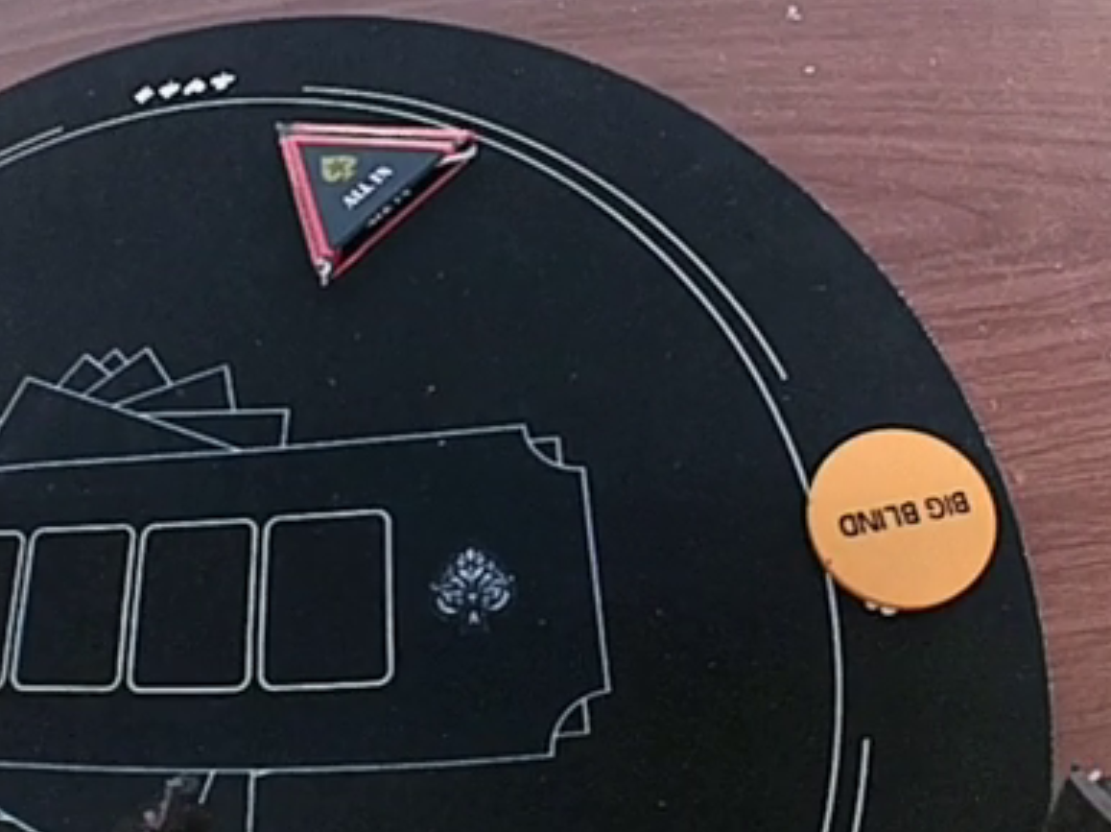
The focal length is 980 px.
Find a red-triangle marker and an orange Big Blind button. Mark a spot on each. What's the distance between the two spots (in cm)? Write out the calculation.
Red-triangle marker: pixel (364, 177), depth ≈ 29.7 cm
Orange Big Blind button: pixel (902, 508), depth ≈ 23.3 cm
Difference in the image plane ≈ 17.7 cm
Depth difference = 29.7 - 23.3 = 6.4 cm
Distance = √(difference in the image plane² + depth difference²) = √(17.7² + 6.4²) = 18.8 cm
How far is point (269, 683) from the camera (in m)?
0.211
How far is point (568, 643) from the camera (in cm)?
21.8
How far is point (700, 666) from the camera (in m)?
0.215
